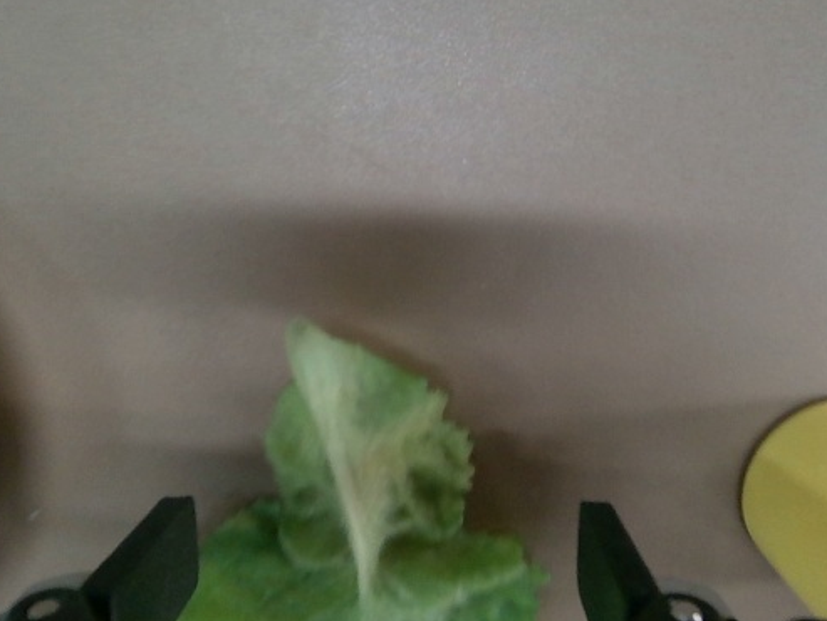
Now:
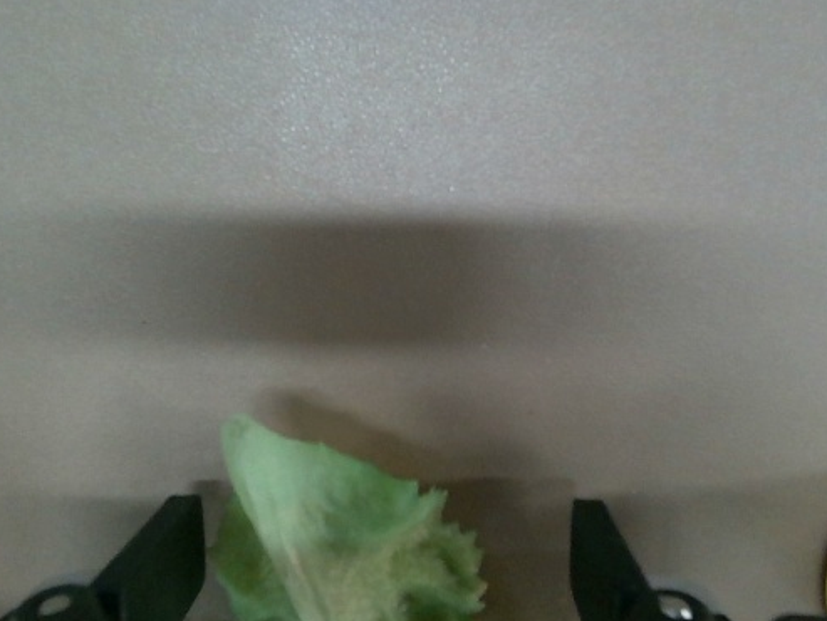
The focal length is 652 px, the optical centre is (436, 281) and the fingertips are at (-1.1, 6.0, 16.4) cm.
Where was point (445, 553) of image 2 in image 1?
[444, 442]
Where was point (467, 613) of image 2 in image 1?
[458, 490]
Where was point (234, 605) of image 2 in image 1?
[278, 476]
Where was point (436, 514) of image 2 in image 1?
[439, 411]
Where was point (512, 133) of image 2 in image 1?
[514, 120]
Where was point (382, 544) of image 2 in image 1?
[397, 427]
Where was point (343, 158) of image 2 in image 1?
[380, 132]
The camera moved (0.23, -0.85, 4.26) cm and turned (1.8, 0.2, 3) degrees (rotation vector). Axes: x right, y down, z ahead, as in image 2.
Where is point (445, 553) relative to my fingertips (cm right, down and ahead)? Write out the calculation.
Match in image 1: (444, 442)
Lens distortion: small
With the camera's turn undone = (444, 442) rotated by (-1.8, -0.2, -3) degrees = (451, 463)
Parallax in y = 463 − 553 = -90 px
Pixels from centre = 463 − 281 = 182 px
Depth = (focal length × move down − pixels from centre × move ahead) ÷ parallax = (652 × (-0.85) − 182 × 4.26) ÷ (-90) = (-554.2 − 775.32) ÷ (-90) = -1329.52 ÷ (-90) = 14.8 cm
Right of the camera = (x − centre x) × depth ÷ focal length = (445 − 436) × 14.8 ÷ 652 = 0.2 cm
Down from the camera = (y − centre y) × depth ÷ focal length = (553 − 281) × 14.8 ÷ 652 = 6.2 cm
From the fingertips = (right, down, depth) − fingertips = (0.2, 6.2, 14.8) − (-1.1, 6.0, 16.4) = (1.3, 0.2, -1.6) cm
Would the fingertips close on that exact spot? yes
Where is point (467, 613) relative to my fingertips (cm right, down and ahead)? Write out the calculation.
Match in image 1: (458, 490)
Lens distortion: small
With the camera's turn undone = (458, 490) rotated by (-1.8, -0.2, -3) degrees = (468, 511)
Parallax in y = 511 − 613 = -102 px
Pixels from centre = 511 − 281 = 230 px
Depth = (focal length × move down − pixels from centre × move ahead) ÷ parallax = (652 × (-0.85) − 230 × 4.26) ÷ (-102) = (-554.2 − 979.8) ÷ (-102) = -1534 ÷ (-102) = 15.0 cm
Right of the camera = (x − centre x) × depth ÷ focal length = (467 − 436) × 15.0 ÷ 652 = 0.7 cm
Down from the camera = (y − centre y) × depth ÷ focal length = (613 − 281) × 15.0 ÷ 652 = 7.6 cm
From the fingertips = (right, down, depth) − fingertips = (0.7, 7.6, 15.0) − (-1.1, 6.0, 16.4) = (1.8, 1.6, -1.4) cm
Would the fingertips close on that exact spot? maybe
